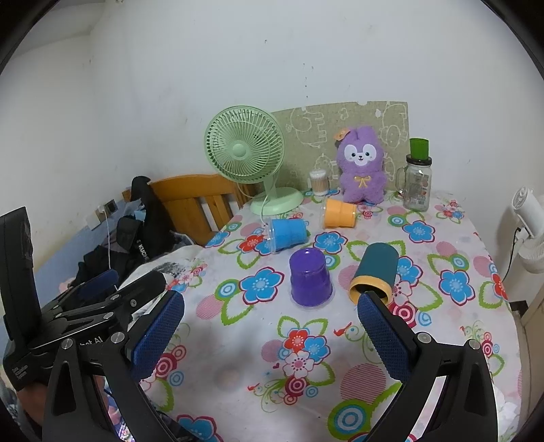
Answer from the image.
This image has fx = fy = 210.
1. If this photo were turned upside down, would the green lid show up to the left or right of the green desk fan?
left
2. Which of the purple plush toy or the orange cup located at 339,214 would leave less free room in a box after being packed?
the purple plush toy
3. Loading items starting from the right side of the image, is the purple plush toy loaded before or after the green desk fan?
before
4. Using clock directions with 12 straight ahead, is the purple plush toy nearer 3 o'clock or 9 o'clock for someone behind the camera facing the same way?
3 o'clock
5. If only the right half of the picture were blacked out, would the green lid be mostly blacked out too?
yes
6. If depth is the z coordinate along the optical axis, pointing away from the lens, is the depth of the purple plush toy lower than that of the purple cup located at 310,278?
no
